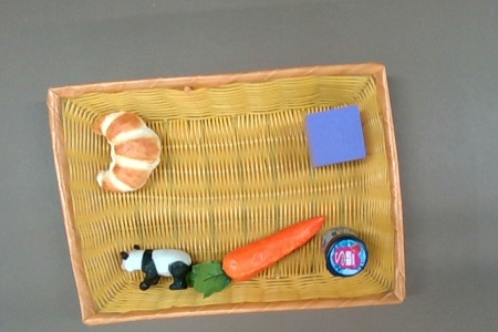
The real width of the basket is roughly 27.6 centimeters.
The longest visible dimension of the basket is 39.4 centimeters.
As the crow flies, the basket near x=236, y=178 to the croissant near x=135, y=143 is 12.9 centimeters.
